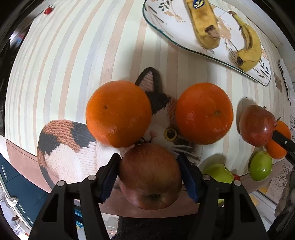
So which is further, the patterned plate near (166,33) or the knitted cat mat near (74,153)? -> The knitted cat mat
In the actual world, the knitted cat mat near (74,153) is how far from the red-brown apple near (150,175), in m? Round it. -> 0.11 meters
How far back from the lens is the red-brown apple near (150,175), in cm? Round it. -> 8 centimeters
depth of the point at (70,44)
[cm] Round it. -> 11 centimeters
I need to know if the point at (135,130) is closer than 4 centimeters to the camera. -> No
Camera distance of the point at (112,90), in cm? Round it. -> 9 centimeters
